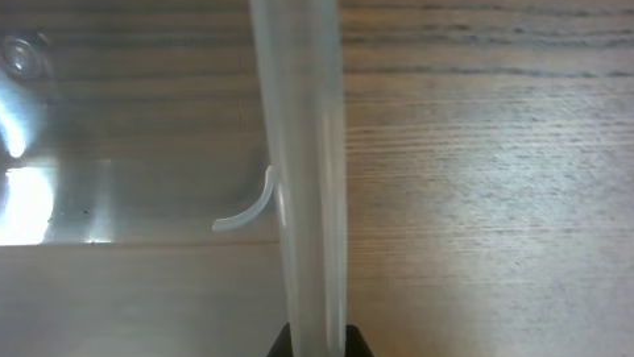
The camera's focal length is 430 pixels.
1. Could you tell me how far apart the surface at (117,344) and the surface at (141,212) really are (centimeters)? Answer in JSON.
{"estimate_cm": 10.4}
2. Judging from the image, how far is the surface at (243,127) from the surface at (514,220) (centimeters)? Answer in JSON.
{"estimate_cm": 12.0}
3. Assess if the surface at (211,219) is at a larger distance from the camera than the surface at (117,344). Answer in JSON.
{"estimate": false}
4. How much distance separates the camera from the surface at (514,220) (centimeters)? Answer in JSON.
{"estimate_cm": 18.2}
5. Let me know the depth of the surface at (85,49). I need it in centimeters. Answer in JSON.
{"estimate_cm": 14.1}
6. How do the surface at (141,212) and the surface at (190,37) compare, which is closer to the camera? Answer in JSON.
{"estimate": "surface at (190,37)"}
